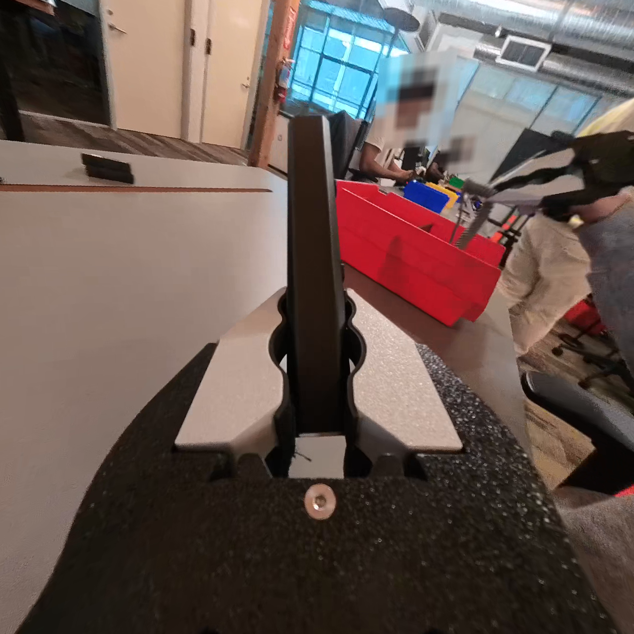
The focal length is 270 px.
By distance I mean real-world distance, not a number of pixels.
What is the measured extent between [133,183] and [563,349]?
3273mm

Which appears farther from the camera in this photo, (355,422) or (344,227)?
(344,227)

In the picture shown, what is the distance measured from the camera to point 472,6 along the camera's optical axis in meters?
3.72

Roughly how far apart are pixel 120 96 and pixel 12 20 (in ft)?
2.85

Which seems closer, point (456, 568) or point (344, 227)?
point (456, 568)

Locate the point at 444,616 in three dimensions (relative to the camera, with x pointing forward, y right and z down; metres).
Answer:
(0.038, 0.018, 0.043)

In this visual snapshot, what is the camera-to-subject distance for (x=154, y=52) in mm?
3081

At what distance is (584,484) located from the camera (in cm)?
37.4

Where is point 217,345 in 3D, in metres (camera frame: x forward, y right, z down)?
(0.094, -0.035, 0.010)

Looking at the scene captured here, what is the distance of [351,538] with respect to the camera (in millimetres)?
45

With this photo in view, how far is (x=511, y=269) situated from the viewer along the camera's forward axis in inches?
49.70

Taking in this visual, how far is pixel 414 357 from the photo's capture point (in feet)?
0.29

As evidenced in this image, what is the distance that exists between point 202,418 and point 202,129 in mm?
5117

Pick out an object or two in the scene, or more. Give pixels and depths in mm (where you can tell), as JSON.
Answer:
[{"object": "office chair", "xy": [576, 411], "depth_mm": 354}, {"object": "cable", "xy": [468, 233]}, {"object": "red bin", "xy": [411, 261], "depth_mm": 378}, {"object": "black USB hub", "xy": [310, 240], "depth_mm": 115}, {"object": "small black block", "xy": [106, 168], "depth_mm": 386}, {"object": "grey table", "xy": [120, 274], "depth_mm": 247}]

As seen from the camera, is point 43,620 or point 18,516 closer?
point 43,620

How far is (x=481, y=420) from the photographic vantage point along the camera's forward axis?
0.07 meters

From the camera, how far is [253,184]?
0.64 metres

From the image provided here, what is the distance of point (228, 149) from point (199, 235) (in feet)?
16.58
